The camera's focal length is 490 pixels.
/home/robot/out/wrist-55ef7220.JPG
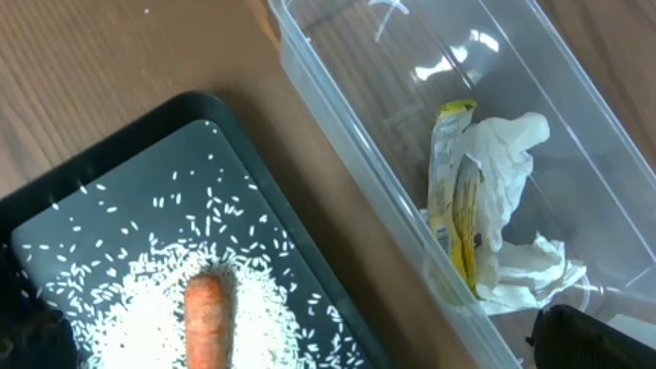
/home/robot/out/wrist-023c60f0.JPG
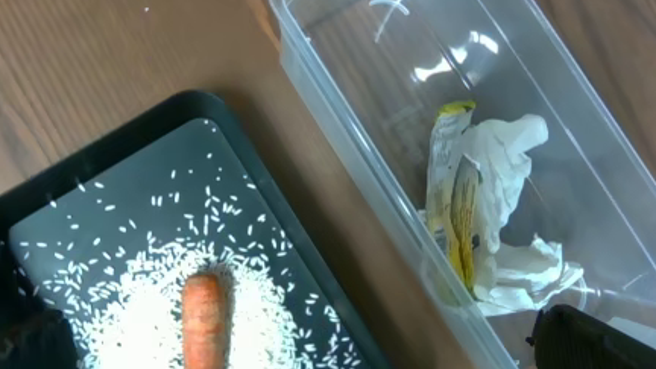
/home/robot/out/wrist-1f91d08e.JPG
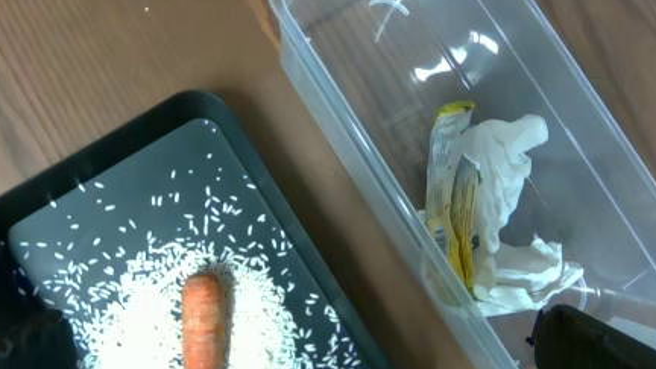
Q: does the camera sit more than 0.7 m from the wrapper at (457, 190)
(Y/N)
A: N
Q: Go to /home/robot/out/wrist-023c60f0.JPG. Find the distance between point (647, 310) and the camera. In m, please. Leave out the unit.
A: 0.340
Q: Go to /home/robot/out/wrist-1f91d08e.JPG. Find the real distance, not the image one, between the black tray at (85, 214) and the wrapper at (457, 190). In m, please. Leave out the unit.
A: 0.243
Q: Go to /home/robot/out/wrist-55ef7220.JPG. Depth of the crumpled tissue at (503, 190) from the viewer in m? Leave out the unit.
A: 0.323
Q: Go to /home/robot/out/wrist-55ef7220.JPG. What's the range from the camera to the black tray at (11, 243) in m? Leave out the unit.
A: 0.316
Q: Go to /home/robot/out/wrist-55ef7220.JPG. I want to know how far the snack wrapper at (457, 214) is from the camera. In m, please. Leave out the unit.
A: 0.304
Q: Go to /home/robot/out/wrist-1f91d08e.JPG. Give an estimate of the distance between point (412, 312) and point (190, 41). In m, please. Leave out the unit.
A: 0.252
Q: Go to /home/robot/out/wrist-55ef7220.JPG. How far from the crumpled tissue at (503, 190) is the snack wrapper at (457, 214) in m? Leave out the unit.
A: 0.041
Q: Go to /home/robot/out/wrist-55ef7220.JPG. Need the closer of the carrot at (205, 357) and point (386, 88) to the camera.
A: carrot at (205, 357)
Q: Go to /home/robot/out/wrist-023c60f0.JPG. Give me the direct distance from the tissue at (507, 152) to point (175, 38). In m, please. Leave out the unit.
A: 0.244
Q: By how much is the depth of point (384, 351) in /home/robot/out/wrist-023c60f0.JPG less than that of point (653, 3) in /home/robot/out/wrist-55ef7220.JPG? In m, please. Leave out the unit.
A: 0.064
